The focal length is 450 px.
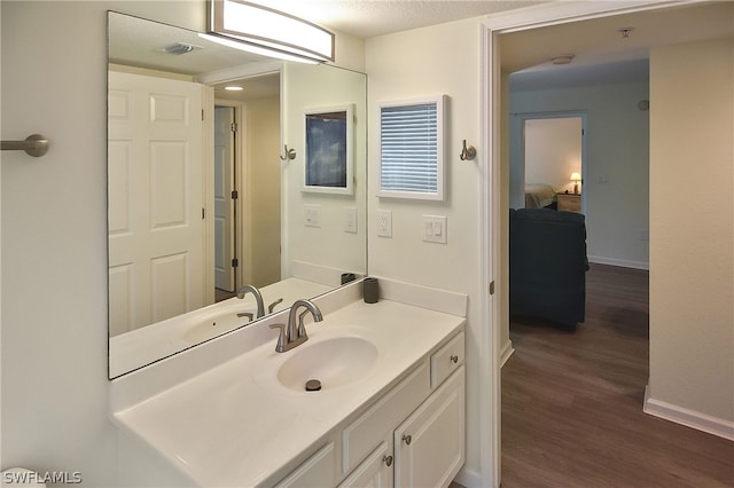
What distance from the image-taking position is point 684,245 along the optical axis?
8.27 ft

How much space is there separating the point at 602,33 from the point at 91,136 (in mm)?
2276

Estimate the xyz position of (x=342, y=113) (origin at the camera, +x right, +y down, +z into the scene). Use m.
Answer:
(-0.12, -0.62, 2.17)

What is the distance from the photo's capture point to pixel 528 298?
4.03 metres

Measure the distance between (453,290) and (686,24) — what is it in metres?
1.63

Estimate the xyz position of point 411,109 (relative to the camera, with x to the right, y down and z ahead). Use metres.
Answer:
(0.20, -0.61, 2.07)

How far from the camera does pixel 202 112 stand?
1511 millimetres

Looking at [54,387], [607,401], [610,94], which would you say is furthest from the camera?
[610,94]

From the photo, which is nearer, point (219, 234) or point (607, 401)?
point (219, 234)

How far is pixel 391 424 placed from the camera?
1.47 m

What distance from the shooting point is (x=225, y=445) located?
1.10 metres

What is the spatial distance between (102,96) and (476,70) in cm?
137

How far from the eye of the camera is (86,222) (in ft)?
3.80

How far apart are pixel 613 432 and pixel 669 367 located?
530mm

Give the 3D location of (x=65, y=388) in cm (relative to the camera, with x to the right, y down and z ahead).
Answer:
(-75, 36, 113)

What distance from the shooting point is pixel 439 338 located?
176 cm

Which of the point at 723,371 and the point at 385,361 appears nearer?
the point at 385,361

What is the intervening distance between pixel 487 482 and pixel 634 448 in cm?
92

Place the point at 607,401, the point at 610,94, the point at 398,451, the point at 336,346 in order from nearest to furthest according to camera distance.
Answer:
the point at 398,451 → the point at 336,346 → the point at 607,401 → the point at 610,94

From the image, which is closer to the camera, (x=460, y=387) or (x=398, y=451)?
(x=398, y=451)

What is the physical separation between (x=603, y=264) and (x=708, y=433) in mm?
4096

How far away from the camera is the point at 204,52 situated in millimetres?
1479

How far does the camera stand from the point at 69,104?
111 centimetres
